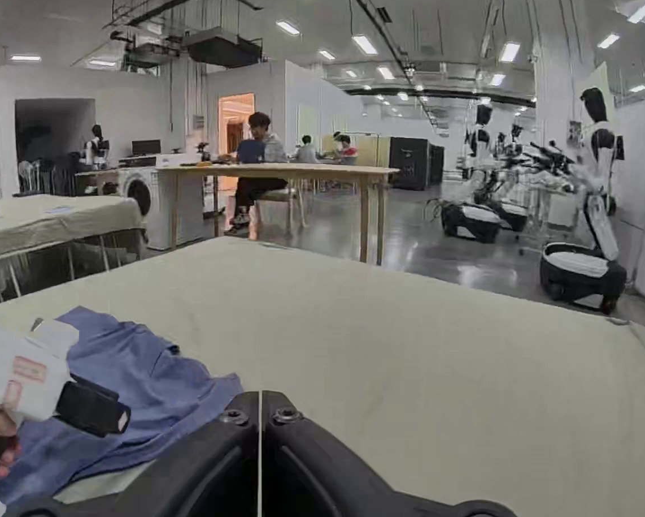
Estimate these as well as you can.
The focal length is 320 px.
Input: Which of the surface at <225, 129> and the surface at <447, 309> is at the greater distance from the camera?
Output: The surface at <225, 129>
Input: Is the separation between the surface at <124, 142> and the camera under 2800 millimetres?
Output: No
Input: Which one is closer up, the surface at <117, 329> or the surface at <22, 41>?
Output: The surface at <117, 329>
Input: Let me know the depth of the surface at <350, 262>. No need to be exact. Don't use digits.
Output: One thousand one hundred twelve millimetres
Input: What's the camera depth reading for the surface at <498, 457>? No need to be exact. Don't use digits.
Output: Three hundred fifty millimetres
